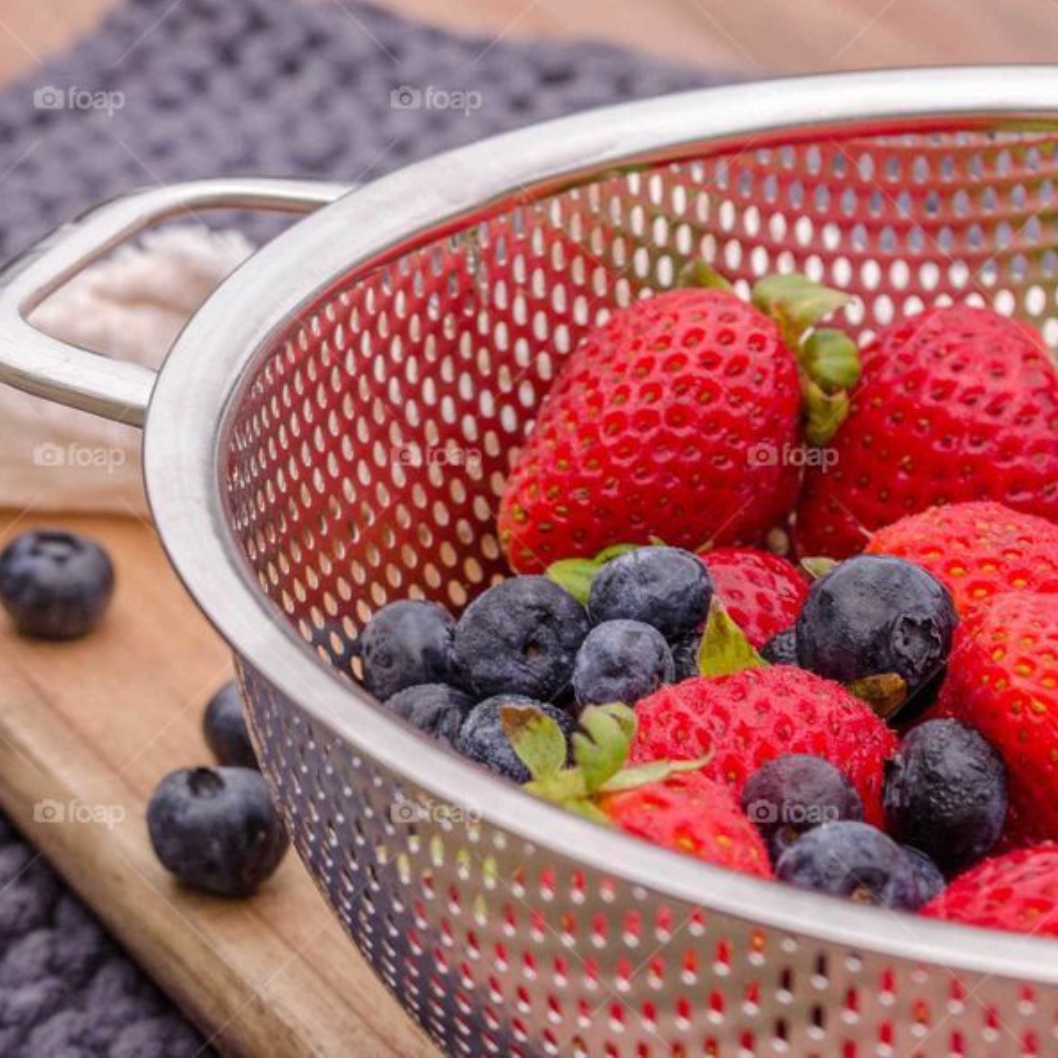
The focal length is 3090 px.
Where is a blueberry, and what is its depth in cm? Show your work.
Position in the image: (878, 627)
Opposite edges: (807, 600), (948, 652)
Size in pixels = sqrt((948 - 807)^2 + (652 - 600)^2) = 150 px
Actual size: about 1.6 cm
Distance from the camera = focal length * actual size / size in pixels = 3090 * 1.6 / 150 = 33.0 cm
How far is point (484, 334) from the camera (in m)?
0.398
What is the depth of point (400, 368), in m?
0.386
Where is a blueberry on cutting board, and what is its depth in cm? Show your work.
Position in the image: (216, 830)
Opposite edges: (154, 791), (279, 864)
Size in pixels = sqrt((279 - 154)^2 + (864 - 791)^2) = 145 px
Actual size: about 1.8 cm
Distance from the camera = focal length * actual size / size in pixels = 3090 * 1.8 / 145 = 38.4 cm
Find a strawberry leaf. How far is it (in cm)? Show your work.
Position in the image: (652, 773)
Opposite edges: (603, 785), (709, 757)
Size in pixels = sqrt((709 - 603)^2 + (785 - 757)^2) = 110 px
Actual size: about 1.1 cm
Distance from the camera = focal length * actual size / size in pixels = 3090 * 1.1 / 110 = 30.9 cm
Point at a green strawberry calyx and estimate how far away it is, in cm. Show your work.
Position in the image: (587, 755)
Opposite edges: (509, 744), (702, 766)
Size in pixels = sqrt((702 - 509)^2 + (766 - 744)^2) = 194 px
Actual size: about 1.9 cm
Distance from the camera = focal length * actual size / size in pixels = 3090 * 1.9 / 194 = 30.3 cm
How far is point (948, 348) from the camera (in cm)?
37.3
